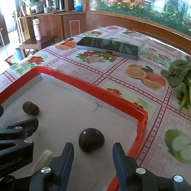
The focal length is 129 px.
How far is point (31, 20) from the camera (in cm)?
133.1
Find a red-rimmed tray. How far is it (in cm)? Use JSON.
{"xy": [141, 120], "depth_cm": 14.7}
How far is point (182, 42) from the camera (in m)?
0.721
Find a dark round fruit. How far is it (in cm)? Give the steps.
Position in the image: (91, 140)
Endpoints: (78, 145), (102, 134)
Apparent size = √((102 − 78)² + (145 − 134)²) = 26 px
Physical size ≈ 2.8 cm
Distance from the camera = focal length × physical size / apparent size = 129 × 2.8 / 26 = 13.9 cm
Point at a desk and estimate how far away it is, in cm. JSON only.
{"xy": [176, 124], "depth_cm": 16.7}
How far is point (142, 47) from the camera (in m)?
0.329
